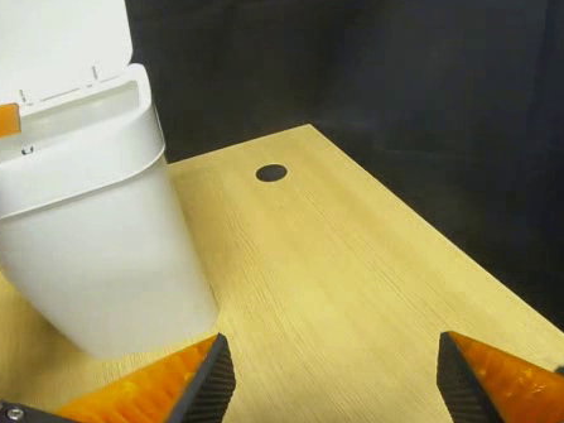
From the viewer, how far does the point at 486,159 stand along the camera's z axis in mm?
722

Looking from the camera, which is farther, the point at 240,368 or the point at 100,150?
the point at 240,368

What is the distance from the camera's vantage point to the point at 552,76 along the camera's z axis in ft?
1.74

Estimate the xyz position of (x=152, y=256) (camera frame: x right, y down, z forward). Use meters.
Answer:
(-0.116, 0.047, 0.347)

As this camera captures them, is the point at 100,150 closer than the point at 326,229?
Yes

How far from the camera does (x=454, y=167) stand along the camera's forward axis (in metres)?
0.78

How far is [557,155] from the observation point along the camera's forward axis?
600mm

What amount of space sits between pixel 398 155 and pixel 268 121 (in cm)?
29.2

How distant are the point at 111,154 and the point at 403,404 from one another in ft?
1.17

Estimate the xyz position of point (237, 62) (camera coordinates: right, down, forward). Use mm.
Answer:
(-78, -275, 623)

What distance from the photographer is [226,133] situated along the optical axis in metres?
0.73

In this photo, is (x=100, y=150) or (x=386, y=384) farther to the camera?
(x=386, y=384)

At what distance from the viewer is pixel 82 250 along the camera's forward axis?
311mm

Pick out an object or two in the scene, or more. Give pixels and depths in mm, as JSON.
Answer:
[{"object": "wooden desktop", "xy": [326, 274], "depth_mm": 498}, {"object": "white garbage bin", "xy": [83, 235], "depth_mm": 302}]

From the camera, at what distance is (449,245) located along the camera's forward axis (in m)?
0.50

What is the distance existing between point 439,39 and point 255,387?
69.2 cm

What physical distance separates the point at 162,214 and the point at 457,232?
0.75 meters

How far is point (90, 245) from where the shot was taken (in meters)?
0.31
